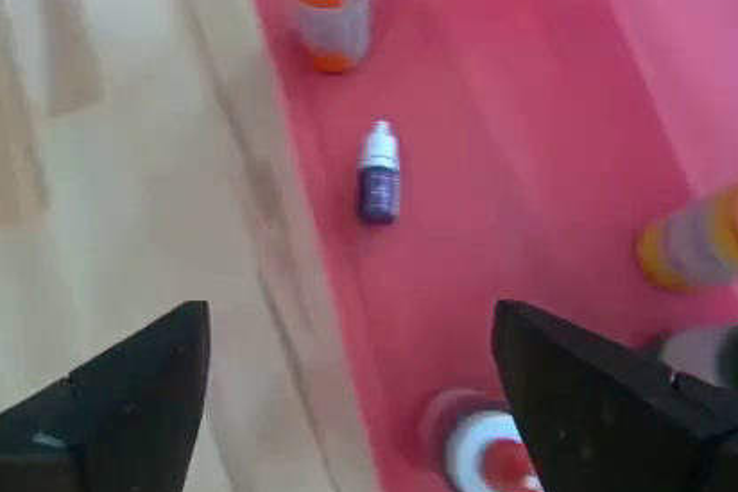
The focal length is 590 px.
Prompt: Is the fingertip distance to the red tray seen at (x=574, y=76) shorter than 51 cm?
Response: Yes

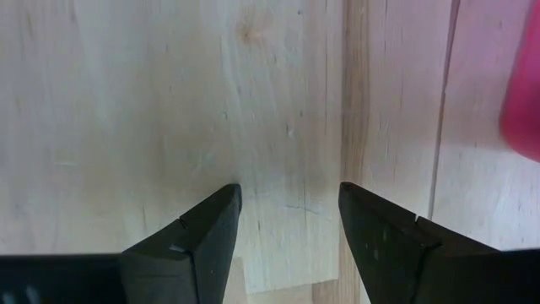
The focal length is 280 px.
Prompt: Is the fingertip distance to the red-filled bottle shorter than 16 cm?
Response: Yes

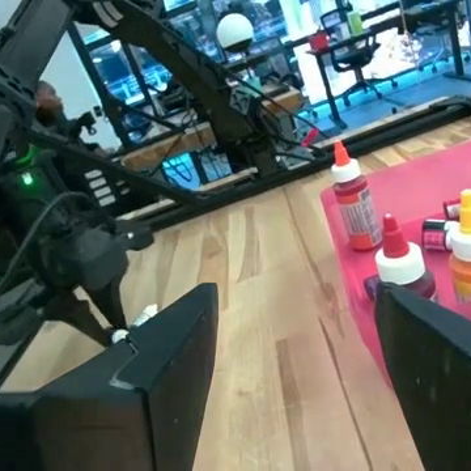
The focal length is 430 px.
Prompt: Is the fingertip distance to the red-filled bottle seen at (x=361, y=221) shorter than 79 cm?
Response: Yes

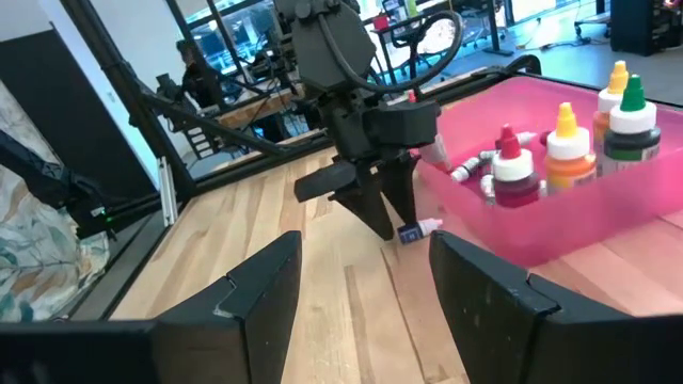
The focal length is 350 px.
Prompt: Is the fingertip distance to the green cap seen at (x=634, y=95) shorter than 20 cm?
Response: No

